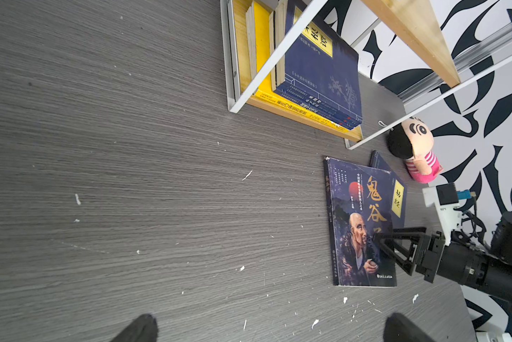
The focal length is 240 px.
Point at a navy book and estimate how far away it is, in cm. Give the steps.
Location: (361, 187)
Edge pixels: (360, 165), (362, 285)
Size in the image = √((362 - 360)² + (285 - 165)²) = 120 px
Physical size ≈ 22.0 cm
Depth = focal length · physical size / size in the image = 240 · 22.0 / 120 = 44.0 cm
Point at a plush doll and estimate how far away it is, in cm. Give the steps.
Location: (408, 138)
Edge pixels: (396, 124), (438, 174)
Size in the image = √((438 - 396)² + (174 - 124)²) = 65 px
Physical size ≈ 16.9 cm
Depth = focal length · physical size / size in the image = 240 · 16.9 / 65 = 62.4 cm
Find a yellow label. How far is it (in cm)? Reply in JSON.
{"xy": [399, 190], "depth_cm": 57.6}
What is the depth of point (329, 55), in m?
0.393
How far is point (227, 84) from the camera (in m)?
0.354
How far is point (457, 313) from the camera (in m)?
0.613
